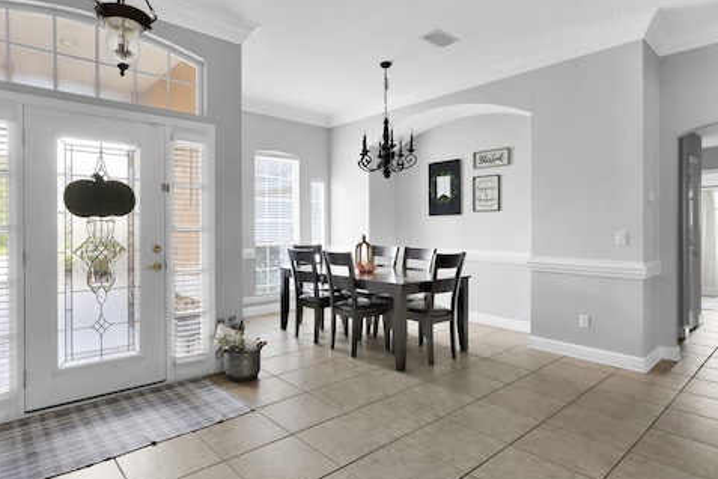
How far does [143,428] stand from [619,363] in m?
3.84

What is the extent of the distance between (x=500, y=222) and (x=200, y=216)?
366 centimetres

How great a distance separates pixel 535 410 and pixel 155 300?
9.18 feet

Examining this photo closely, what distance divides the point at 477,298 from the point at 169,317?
386cm

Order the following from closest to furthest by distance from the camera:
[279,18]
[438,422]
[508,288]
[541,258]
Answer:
[438,422], [279,18], [541,258], [508,288]

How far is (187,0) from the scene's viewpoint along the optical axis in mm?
3171

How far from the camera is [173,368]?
338 cm

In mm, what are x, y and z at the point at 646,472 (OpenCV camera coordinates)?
(1447, 1176, 2440)

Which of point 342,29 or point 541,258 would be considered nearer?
point 342,29

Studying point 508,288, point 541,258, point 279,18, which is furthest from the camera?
point 508,288

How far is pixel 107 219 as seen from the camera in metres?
2.99

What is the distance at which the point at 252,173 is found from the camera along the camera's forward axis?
588 cm

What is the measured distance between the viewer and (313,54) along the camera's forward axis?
14.4 feet

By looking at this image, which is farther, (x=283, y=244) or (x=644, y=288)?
(x=283, y=244)

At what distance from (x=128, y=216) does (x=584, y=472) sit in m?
3.19

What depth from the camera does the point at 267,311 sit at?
617cm

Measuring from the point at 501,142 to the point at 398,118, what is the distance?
134 cm

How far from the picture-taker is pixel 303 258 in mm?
4704

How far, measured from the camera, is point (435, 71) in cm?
488

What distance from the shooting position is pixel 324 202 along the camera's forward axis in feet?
22.6

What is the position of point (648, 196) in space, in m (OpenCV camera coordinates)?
(2.46, -0.38, 4.01)

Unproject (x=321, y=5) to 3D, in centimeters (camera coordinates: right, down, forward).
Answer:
(-30, -183, 337)
